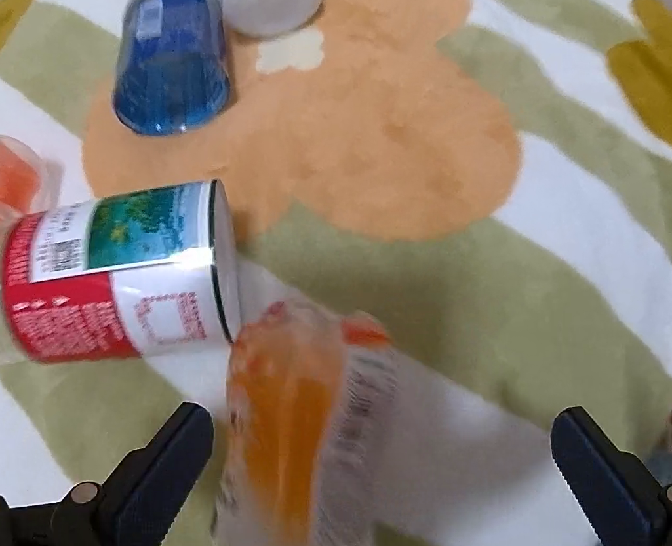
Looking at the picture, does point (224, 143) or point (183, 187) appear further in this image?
point (224, 143)

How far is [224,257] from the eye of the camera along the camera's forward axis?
149 millimetres

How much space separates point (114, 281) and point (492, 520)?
185mm

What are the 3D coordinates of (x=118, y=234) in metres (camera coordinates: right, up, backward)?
(-0.079, 0.015, -0.131)

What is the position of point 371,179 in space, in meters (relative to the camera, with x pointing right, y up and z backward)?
(0.016, 0.044, -0.185)

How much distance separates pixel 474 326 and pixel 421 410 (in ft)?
0.140

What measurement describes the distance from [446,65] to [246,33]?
0.119m

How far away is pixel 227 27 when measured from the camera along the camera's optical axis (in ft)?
0.710

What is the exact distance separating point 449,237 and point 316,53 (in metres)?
0.131

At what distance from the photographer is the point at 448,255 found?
0.172 metres

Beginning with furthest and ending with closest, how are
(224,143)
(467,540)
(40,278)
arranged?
(224,143) → (467,540) → (40,278)

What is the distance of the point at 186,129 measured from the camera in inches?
7.98

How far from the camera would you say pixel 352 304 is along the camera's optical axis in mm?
173

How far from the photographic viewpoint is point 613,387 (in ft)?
0.497

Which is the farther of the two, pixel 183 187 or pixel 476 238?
pixel 476 238

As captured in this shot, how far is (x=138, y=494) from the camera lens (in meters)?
0.069

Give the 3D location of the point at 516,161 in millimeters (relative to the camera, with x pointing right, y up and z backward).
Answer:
(88, 57, -181)

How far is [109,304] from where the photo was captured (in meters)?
0.130

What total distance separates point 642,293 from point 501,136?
11.1 centimetres

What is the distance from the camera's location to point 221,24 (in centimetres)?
20.1

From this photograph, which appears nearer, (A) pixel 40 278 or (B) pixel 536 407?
(A) pixel 40 278

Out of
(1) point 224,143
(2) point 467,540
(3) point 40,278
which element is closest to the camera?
(3) point 40,278

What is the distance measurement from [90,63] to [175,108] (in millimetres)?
105
